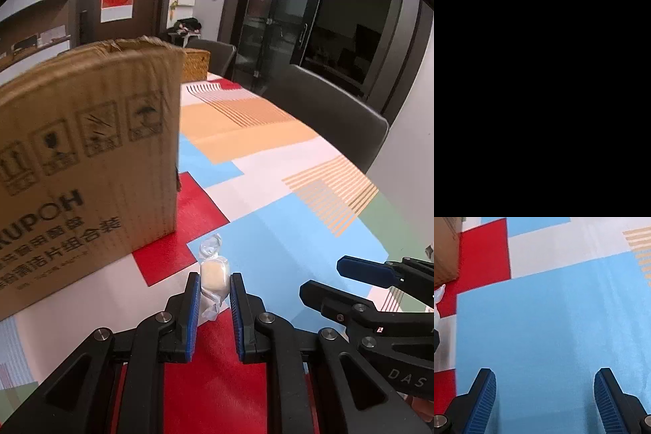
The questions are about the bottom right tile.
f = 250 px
> How much depth separates the spot at (460,415) from the spot at (567,381)?
[A] 1.6 inches
[B] 2.7 inches
B
> what depth is the spot at (460,219) at
[A] 15.4 inches
[B] 9.5 inches
B
> Depth ordering question: the spot at (451,432) in front of the spot at (498,298) relative to the camera?
[A] Yes
[B] No
A
> Can you estimate how far the spot at (439,222) is from the spot at (552,234)?
[A] 6.5 inches
[B] 4.0 inches
B
> What's the distance from my viewpoint to the spot at (439,222)?
[A] 11.9 inches
[B] 19.7 inches
[C] 7.2 inches
[D] 4.3 inches
C
> Determine the distance from the spot at (451,432) to the spot at (460,415). Use inches.
0.3 inches
